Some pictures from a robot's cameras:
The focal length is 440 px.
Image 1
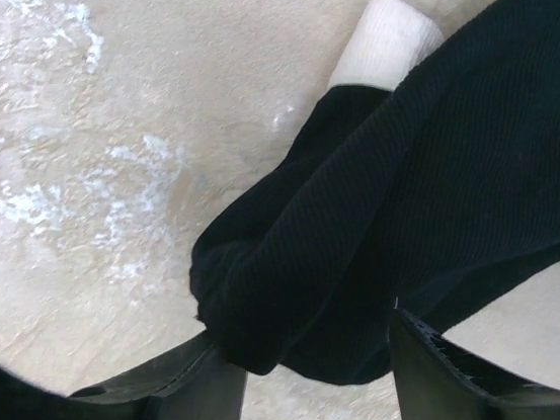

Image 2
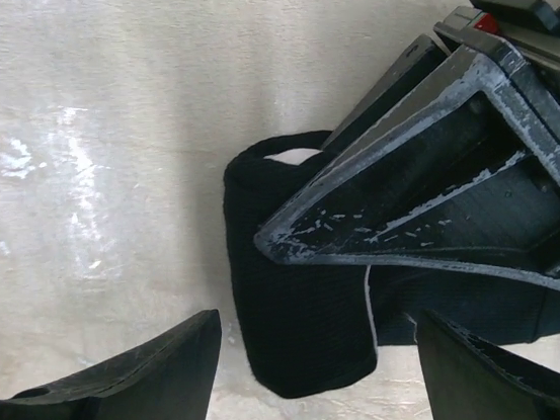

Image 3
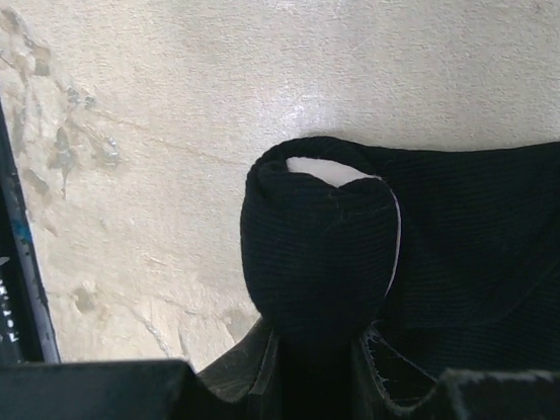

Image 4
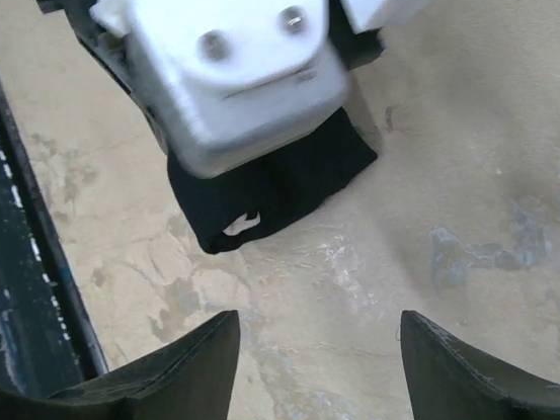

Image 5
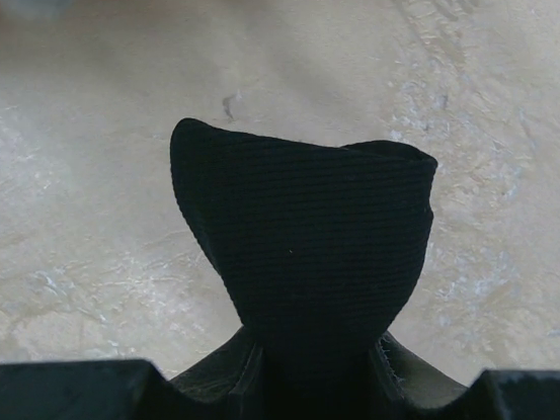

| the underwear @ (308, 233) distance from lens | 99 mm. |
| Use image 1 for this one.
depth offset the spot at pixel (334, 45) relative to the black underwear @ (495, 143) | 31 mm. |
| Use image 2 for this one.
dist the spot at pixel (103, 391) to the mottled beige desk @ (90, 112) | 104 mm. |
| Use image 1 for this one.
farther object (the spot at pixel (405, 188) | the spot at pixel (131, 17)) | The spot at pixel (131, 17). |
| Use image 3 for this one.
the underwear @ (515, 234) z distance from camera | 124 mm. |
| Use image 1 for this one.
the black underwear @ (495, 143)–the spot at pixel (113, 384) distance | 124 mm. |
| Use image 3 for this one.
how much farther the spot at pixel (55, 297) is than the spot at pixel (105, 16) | 55 mm. |
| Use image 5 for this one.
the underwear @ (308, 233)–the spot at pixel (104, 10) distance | 185 mm. |
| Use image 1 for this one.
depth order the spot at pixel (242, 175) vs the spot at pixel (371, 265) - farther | The spot at pixel (242, 175). |
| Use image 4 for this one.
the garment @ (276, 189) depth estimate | 241 mm. |
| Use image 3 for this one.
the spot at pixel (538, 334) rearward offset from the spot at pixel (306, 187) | 20 mm. |
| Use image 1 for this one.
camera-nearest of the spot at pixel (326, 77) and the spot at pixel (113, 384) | The spot at pixel (113, 384). |
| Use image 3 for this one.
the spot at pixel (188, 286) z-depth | 187 mm. |
